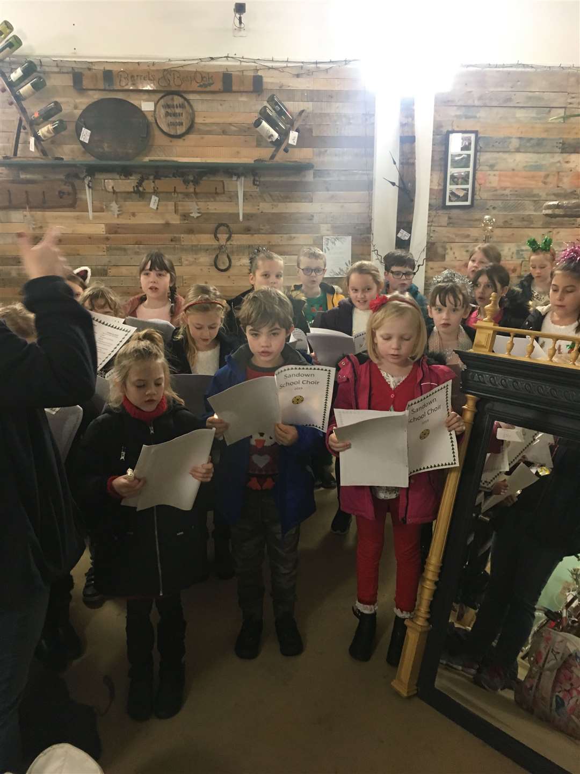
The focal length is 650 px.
[request] Depth estimate for the girl in black coat at (143, 534), please. (in meters) Round it.
[reply] 1.9
[request] Calculate the distance from the girl in black coat at (143, 534) to the round wooden barrel lid at (113, 129). (in meters) Round it.
[reply] 3.4
[request] Estimate how far from the lens the camouflage trousers is. (in meters) Round it.
[reply] 2.2
[request] Let me know the depth of the round wooden barrel lid at (113, 129). (in meters) Round it.
[reply] 4.4
[request] Is it the case that the black leather boot at (363, 635) is closer to the camera than the surface at (155, 128)?
[reply] yes
[request] Report the point-to-point distance between the surface at (132, 582) and the black leather boot at (363, 635). (in meters) Round it.
[reply] 0.8
